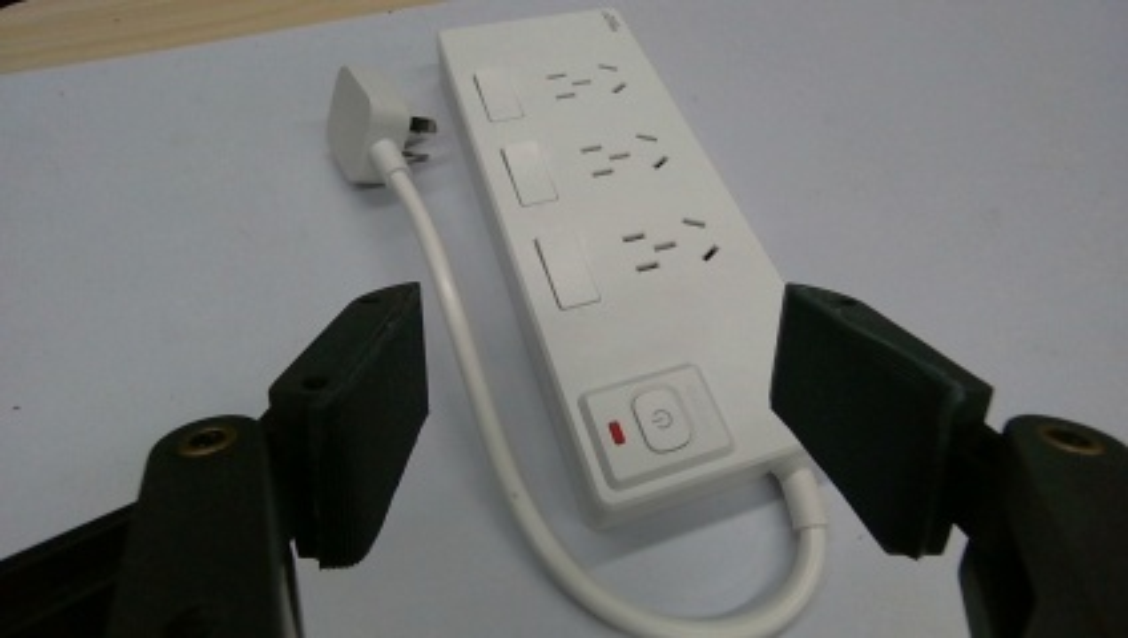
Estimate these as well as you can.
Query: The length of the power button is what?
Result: 2 cm
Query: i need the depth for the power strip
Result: 19 cm
